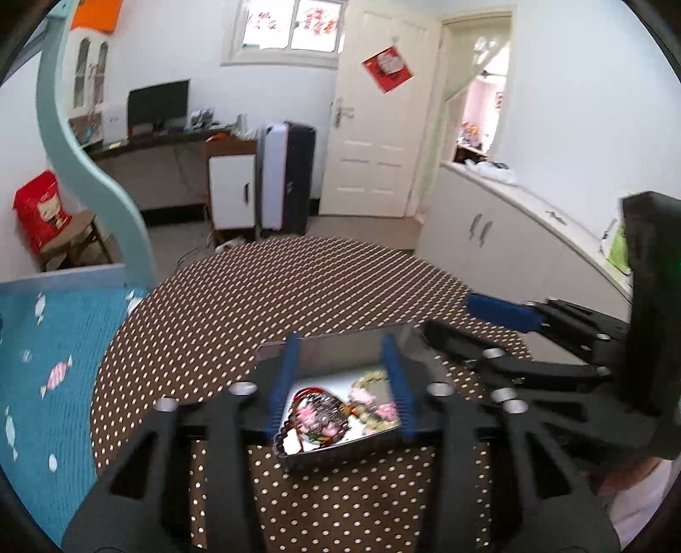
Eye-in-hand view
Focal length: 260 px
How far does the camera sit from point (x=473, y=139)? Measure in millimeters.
4690 millimeters
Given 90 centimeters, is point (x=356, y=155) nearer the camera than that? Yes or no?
No
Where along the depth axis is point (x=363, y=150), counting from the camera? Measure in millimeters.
1999 millimeters
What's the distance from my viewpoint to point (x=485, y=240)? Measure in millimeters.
996 millimeters
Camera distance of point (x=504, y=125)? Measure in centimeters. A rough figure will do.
119 centimeters
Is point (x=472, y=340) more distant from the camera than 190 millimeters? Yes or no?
No
